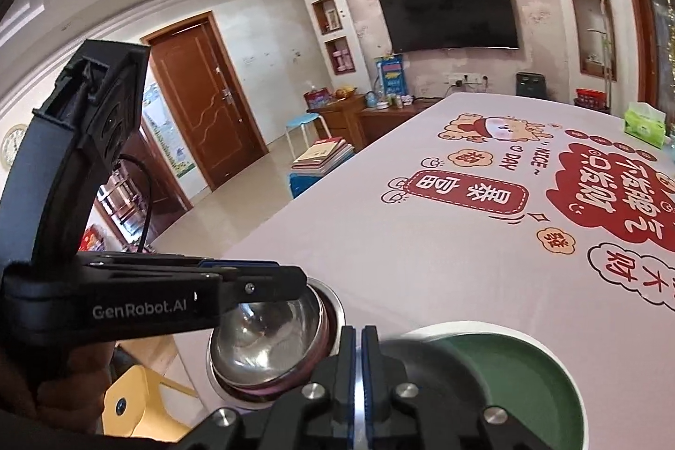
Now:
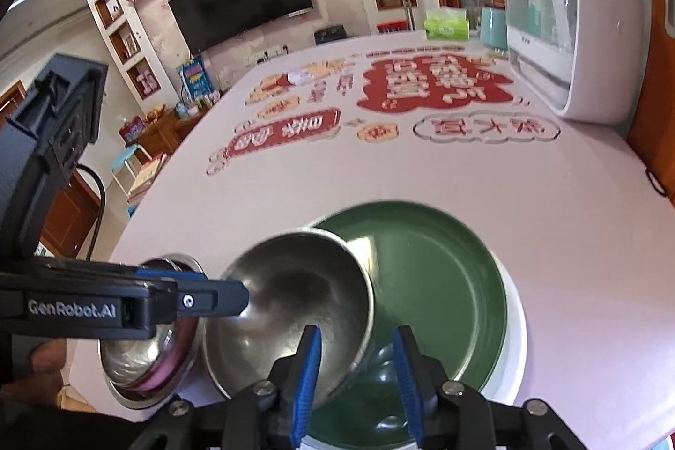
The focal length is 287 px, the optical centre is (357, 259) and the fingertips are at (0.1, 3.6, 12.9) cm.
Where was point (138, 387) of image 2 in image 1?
[244, 389]
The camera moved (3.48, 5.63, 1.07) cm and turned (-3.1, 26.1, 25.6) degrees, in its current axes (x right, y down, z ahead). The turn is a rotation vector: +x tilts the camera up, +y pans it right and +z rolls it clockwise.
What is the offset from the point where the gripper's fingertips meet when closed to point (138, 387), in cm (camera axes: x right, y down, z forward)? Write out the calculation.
In image 1: (244, 389)
Lens distortion: too large to triangulate
Estimated depth ~ 14.6 cm
Right of the camera ~ -15.7 cm
Down from the camera ~ 9.2 cm
From the fingertips = (right, down, depth) - fingertips = (-15.7, 9.2, 14.6) - (0.1, 3.6, 12.9) = (-15.8, 5.6, 1.7) cm
Between the fingers? no
